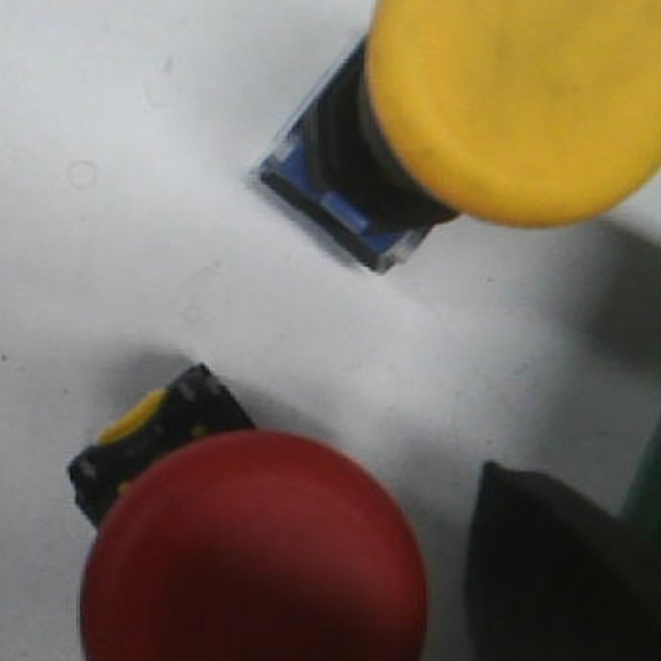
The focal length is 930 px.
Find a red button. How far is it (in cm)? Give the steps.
Pixel: (252, 591)
Endpoints: (90, 561), (418, 655)
Apparent size = sqrt((418 - 90)^2 + (655 - 561)^2) = 341 px
Real size ≈ 3.8 cm
Distance from the camera = focal length * real size / apparent size = 930 * 3.8 / 341 = 10.4 cm
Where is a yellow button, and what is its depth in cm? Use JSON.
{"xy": [532, 61], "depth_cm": 10.6}
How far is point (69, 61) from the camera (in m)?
0.173
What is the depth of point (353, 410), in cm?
18.0
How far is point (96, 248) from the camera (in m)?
0.174
